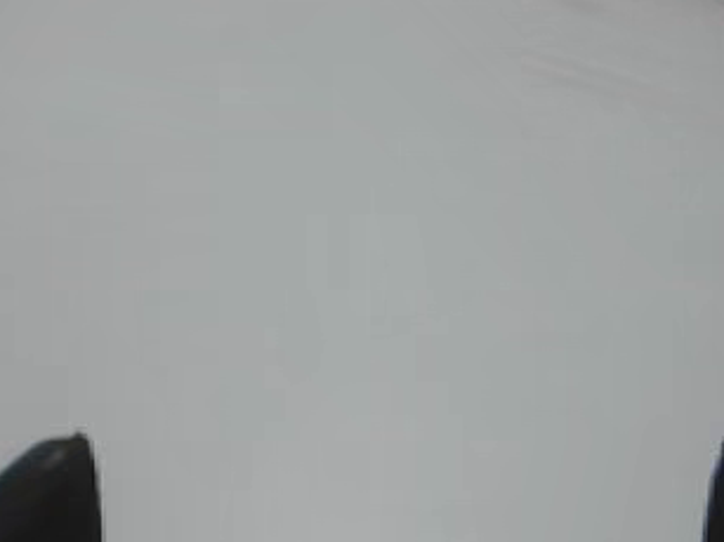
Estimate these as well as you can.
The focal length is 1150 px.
How far back from the lens is the surface at (x=670, y=526)? A rough figure will do.
Approximately 0.34 m

depth from camera for the surface at (x=402, y=236)
A rough figure will do.
Approximately 0.40 m

Estimate the camera's range to the surface at (x=385, y=345). A rough figure will do.
Approximately 0.38 m

